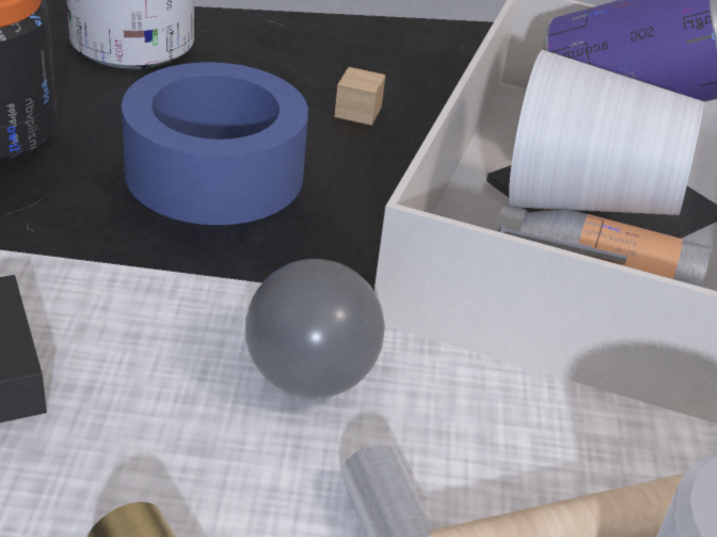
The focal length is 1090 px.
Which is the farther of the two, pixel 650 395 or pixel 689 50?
pixel 689 50

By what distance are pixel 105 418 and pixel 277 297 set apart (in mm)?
100

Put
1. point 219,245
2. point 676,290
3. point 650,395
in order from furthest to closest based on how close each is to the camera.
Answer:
point 219,245
point 650,395
point 676,290

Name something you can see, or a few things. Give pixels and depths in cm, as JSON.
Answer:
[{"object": "cup", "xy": [601, 142], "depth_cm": 56.3}, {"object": "hex key", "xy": [568, 246], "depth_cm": 57.5}, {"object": "cube", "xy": [360, 96], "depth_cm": 73.6}, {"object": "ball", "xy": [315, 328], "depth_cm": 48.8}]

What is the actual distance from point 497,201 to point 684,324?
0.615 feet

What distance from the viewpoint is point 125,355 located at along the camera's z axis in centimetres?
54.2

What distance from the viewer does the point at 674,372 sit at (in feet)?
1.75

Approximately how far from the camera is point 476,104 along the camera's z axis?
2.335 feet

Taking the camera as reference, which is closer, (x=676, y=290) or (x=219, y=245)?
(x=676, y=290)

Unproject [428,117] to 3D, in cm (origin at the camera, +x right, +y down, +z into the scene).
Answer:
(4.9, -10.6, 76.4)

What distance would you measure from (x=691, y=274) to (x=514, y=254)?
0.11m

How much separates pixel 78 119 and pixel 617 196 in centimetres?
35.5

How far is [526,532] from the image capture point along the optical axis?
0.45 m

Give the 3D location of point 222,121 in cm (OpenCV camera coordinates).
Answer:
(-8.8, -9.5, 70.4)

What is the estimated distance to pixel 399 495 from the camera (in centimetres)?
45.4

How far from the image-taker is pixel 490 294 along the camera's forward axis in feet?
1.79

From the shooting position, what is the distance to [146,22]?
2.470 feet

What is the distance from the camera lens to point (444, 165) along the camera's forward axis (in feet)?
2.14
